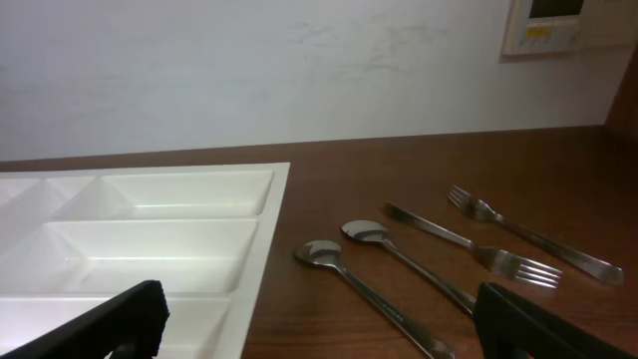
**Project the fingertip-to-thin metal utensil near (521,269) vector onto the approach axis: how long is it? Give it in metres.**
Approximately 0.178 m.

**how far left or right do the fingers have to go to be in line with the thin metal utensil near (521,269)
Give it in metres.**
I'd say 0.200 m right.

